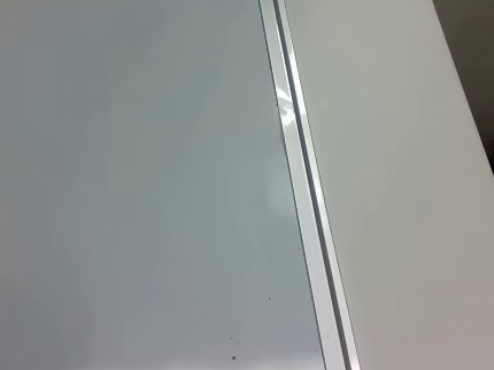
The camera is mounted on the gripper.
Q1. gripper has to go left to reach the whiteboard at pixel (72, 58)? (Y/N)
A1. Y.

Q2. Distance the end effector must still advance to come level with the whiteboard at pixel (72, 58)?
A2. ~12.7 inches.

